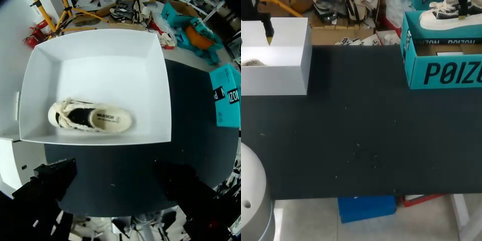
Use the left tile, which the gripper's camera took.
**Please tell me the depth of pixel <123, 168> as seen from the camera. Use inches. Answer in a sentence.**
Looking through the camera, pixel <123, 168> is about 13.4 in away.

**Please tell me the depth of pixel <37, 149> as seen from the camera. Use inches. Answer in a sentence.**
Looking through the camera, pixel <37, 149> is about 29.8 in away.

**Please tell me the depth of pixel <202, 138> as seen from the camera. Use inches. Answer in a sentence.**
Looking through the camera, pixel <202, 138> is about 14.5 in away.

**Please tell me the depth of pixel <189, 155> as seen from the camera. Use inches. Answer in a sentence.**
Looking through the camera, pixel <189, 155> is about 14.3 in away.

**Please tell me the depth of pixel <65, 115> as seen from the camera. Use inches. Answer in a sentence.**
Looking through the camera, pixel <65, 115> is about 10.2 in away.

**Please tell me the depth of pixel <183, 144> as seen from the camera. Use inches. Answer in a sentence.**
Looking through the camera, pixel <183, 144> is about 14.2 in away.

